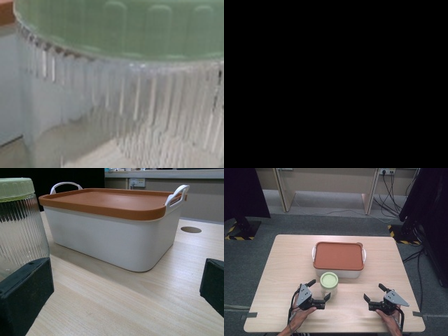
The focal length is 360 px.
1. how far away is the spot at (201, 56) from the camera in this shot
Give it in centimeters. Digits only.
8.4
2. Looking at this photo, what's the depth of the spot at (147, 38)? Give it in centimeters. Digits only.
8.0
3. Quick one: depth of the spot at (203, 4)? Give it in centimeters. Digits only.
7.7
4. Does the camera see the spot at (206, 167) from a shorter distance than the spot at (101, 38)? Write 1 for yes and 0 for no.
0
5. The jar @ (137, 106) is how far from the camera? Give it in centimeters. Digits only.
9.2
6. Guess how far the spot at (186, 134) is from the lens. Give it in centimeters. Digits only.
9.8
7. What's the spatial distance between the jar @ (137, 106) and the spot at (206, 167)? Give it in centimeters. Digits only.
3.1
